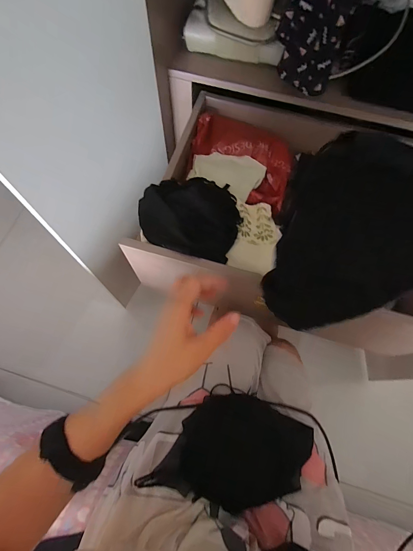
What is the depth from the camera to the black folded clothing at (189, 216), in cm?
55.2
